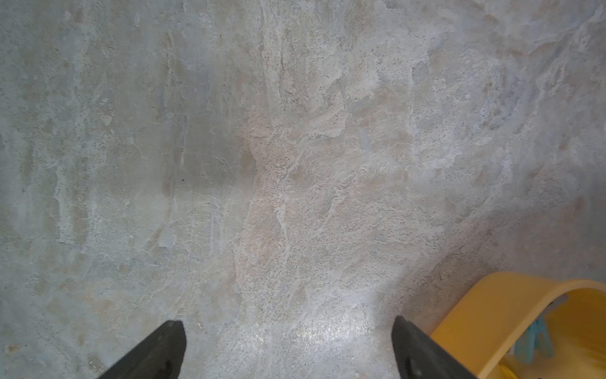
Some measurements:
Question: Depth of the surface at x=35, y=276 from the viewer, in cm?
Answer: 17.4 cm.

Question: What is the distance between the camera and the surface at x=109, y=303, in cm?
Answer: 18.2 cm.

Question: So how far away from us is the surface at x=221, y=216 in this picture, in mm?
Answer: 197 mm.

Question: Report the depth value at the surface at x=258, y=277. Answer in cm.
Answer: 20.0 cm.

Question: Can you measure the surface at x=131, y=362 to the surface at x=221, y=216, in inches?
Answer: 5.4 in.

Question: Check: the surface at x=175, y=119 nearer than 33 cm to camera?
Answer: Yep.

